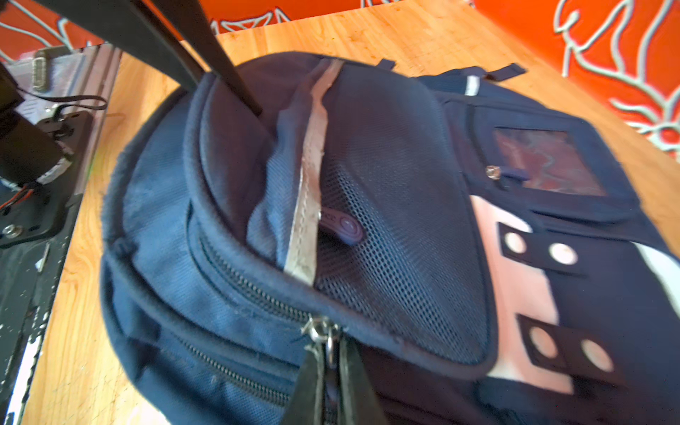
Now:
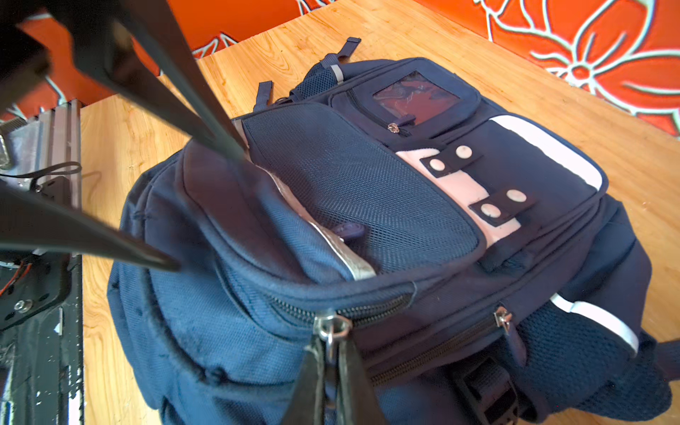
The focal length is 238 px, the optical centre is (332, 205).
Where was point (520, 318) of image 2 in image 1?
out of view
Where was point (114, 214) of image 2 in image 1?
hidden
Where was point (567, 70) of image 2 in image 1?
[654, 129]
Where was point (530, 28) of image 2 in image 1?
[618, 72]
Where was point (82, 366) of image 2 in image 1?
[50, 311]
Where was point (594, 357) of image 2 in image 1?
out of view
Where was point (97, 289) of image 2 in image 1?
[87, 234]
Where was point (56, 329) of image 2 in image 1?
[37, 265]
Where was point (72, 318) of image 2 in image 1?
[55, 257]
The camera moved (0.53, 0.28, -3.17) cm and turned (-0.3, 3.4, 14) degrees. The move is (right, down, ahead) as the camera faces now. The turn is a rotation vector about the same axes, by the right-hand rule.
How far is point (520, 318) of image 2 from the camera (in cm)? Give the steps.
Match in image 1: out of view, so can't triangulate
Depth by eye ≈ 15.6 cm
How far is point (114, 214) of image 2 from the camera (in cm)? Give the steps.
Match in image 1: hidden, so can't triangulate
Depth by eye ≈ 32.8 cm
